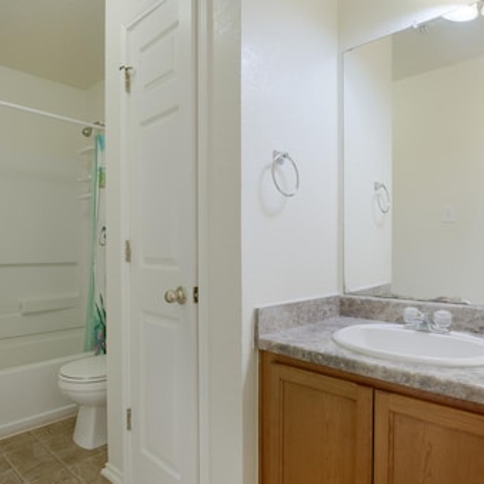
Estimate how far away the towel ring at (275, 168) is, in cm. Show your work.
Endpoints: (285, 151), (285, 197)
Physical size: about 16.5 cm
Apparent size = 197 - 151 = 46 px
Focal length: about 380 px
Depth = focal length * physical size / apparent size = 380 * 16.5 / 46 = 136.3 cm
